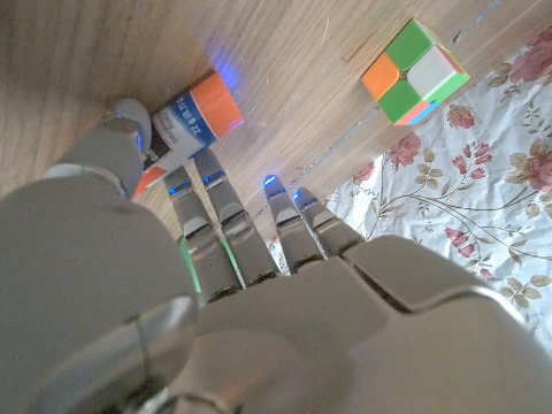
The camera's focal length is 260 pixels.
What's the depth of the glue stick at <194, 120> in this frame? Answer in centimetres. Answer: Depth: 12.8 centimetres.
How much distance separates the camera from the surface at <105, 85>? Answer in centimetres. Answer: The camera is 10.9 centimetres from the surface at <105, 85>.
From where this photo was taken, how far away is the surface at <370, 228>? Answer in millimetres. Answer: I'd estimate 598 millimetres.
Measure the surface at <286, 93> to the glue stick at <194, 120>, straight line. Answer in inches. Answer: Best guess: 3.4 inches.
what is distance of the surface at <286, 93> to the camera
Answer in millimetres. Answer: It's 189 millimetres away.
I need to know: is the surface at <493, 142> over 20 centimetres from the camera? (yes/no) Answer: Yes.
